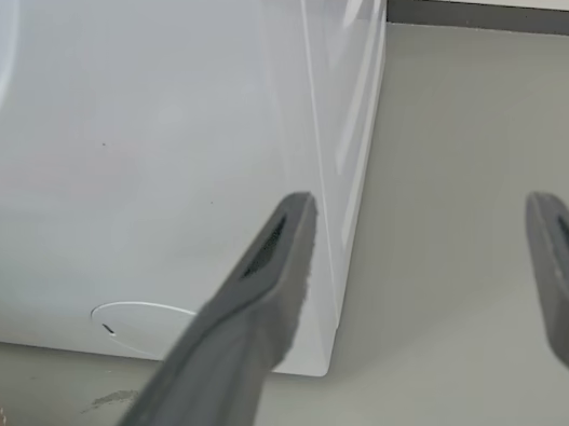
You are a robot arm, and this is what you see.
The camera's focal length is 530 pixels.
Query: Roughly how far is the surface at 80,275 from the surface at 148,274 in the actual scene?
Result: 5.0 centimeters.
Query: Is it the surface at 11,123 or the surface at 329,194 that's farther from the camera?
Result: The surface at 329,194.
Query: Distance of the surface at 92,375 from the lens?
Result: 52.1 centimeters.
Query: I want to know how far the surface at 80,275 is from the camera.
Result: 38.5 centimeters.
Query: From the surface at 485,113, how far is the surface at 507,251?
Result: 22.9 centimeters.
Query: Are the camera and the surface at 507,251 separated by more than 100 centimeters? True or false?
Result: False.
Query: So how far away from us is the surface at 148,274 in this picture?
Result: 36.6 centimeters.
